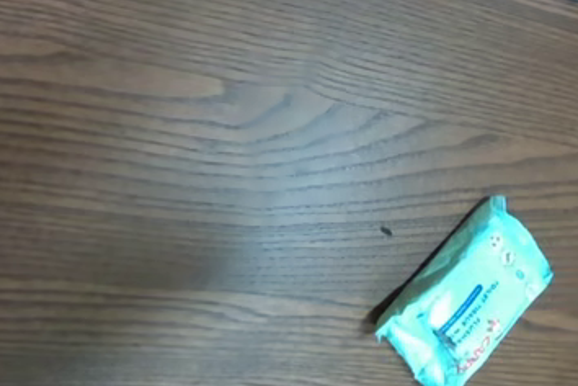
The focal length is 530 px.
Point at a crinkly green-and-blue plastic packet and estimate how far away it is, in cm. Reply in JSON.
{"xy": [461, 305], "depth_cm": 33.8}
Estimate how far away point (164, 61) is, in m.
0.294
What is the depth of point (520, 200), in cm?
37.6
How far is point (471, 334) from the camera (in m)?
0.339
